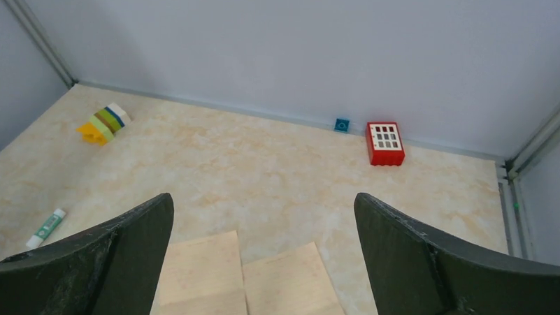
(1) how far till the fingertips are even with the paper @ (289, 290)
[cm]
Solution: 7.2
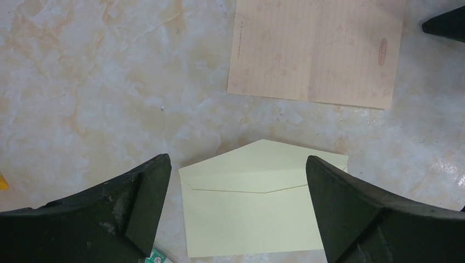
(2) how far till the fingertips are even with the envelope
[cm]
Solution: 3.7
